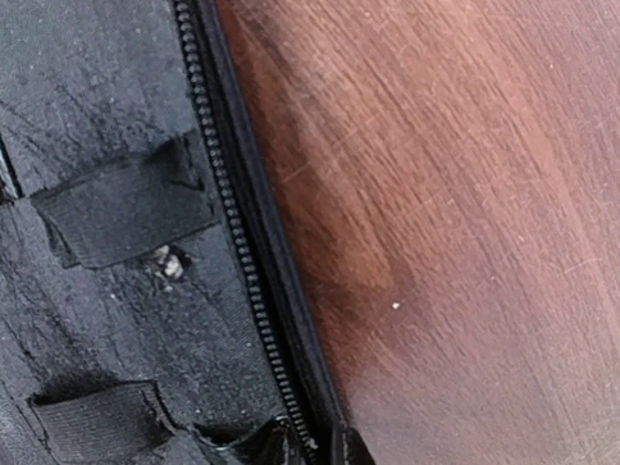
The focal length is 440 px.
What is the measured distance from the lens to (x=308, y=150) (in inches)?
3.35

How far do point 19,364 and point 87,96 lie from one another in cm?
7.4

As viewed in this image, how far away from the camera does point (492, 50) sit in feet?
0.259

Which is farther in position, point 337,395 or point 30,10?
point 337,395

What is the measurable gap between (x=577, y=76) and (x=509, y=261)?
45 millimetres

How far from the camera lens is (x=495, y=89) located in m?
0.081

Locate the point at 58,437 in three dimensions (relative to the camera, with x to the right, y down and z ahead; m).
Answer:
(-0.072, 0.060, 0.102)

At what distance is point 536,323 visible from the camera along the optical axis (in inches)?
3.84

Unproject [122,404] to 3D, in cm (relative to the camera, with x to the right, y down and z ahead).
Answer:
(-4.8, 4.5, 10.0)

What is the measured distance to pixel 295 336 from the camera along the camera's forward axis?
0.313 feet

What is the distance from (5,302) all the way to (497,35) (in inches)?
5.18

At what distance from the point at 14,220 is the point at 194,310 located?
4.9cm

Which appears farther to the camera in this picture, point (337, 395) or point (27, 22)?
point (337, 395)

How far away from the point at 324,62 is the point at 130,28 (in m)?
0.040

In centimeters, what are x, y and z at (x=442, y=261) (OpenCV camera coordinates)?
(2.9, 0.7, 9.2)

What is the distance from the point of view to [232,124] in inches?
3.23

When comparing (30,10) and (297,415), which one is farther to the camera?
(297,415)

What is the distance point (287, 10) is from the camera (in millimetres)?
77

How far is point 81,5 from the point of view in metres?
0.074

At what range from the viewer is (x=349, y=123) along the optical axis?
0.084m
